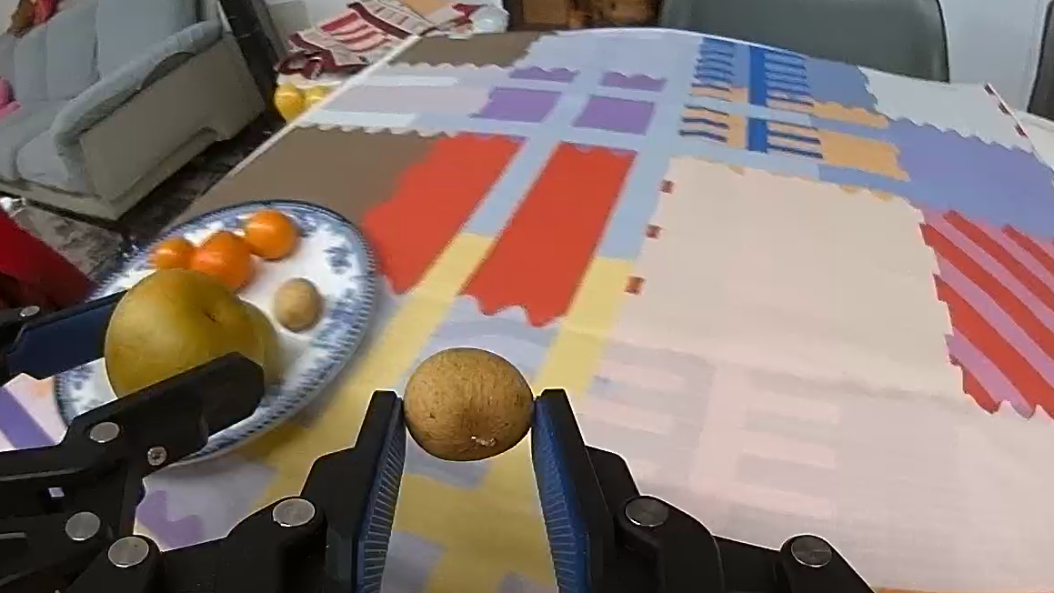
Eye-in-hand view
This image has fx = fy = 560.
### How wide does the hand have to open to take the small brown fruit located at (466, 403)?
27 mm

### Please determine how far apart the large yellow pear located at (174, 321) and the blue-and-white plate located at (335, 259) are.
190 mm

### In this image, which is closer: the small brown fruit located at (466, 403) or the blue-and-white plate located at (335, 259)?
the small brown fruit

